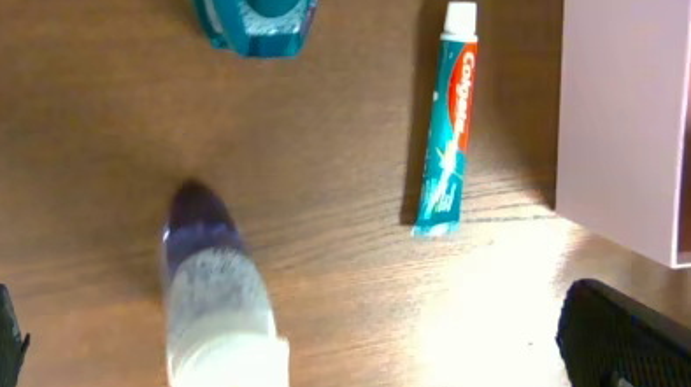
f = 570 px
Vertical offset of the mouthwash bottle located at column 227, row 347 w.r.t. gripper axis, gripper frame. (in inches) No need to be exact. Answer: down by 4
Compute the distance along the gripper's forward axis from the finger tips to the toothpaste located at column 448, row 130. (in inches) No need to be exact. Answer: 9
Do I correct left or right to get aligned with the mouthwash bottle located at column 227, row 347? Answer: left
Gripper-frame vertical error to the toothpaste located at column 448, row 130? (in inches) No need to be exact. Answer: down by 3
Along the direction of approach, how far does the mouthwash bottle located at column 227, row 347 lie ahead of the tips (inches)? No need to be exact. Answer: 3
